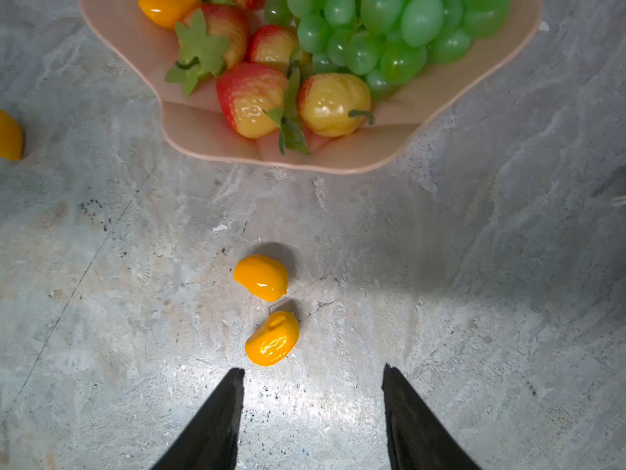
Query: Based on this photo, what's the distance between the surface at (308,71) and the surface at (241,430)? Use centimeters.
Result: 23.5
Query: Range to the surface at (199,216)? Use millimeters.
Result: 205
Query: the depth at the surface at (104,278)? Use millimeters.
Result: 207
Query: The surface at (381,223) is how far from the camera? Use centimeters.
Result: 19.6
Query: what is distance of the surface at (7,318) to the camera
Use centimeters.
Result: 21.0
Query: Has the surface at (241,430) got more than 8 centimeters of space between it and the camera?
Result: yes
